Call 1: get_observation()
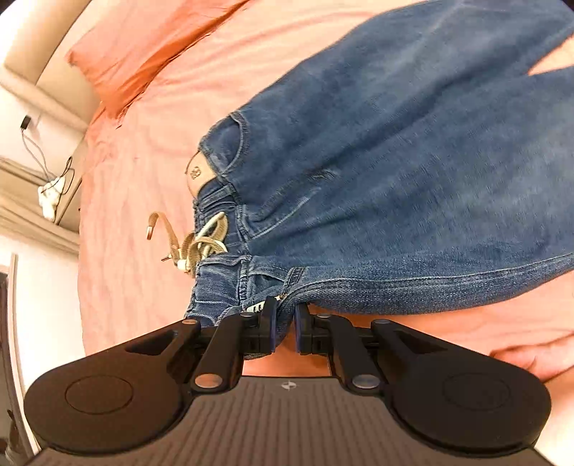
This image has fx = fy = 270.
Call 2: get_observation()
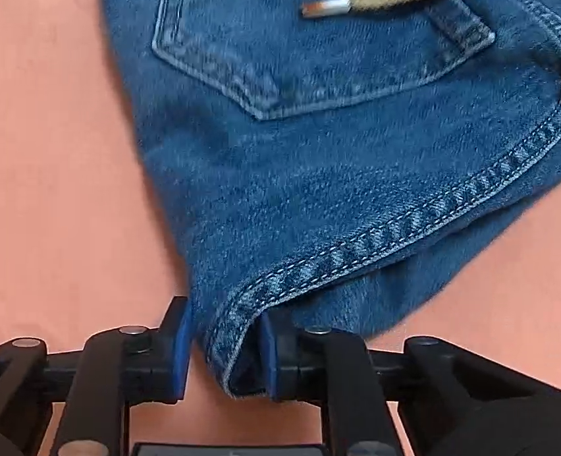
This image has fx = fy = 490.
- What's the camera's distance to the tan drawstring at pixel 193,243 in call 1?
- Around 30.0 centimetres.
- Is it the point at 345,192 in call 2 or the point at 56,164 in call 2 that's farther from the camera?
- The point at 56,164 in call 2.
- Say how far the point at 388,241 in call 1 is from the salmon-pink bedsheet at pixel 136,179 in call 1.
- Around 49.1 centimetres.
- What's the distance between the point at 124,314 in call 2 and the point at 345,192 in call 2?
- Around 9.4 centimetres.
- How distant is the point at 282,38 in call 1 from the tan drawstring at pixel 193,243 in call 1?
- Around 40.8 centimetres.
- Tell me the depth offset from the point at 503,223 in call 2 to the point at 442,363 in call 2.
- Around -9.1 centimetres.
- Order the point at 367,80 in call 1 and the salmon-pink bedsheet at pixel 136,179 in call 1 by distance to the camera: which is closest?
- The point at 367,80 in call 1.
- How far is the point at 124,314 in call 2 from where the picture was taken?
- Around 17.5 centimetres.
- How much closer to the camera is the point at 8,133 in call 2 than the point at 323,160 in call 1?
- 6.2 centimetres.
